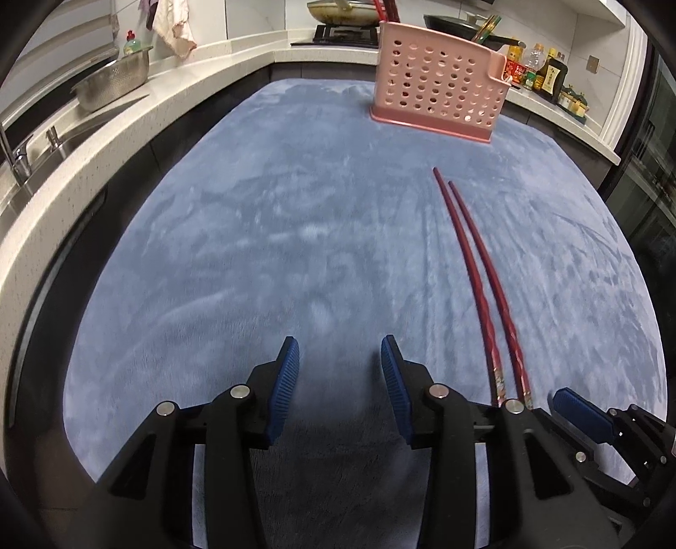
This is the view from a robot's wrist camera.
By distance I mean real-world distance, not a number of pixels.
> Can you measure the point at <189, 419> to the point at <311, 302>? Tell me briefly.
Somewhere around 10.1 cm.
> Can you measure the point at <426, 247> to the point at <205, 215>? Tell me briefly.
Somewhere around 18.2 cm.
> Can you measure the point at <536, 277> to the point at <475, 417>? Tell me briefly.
Somewhere around 17.1 cm.
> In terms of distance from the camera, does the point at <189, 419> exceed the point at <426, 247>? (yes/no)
no
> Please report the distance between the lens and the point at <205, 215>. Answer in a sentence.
It's roughly 19.7 cm from the lens.
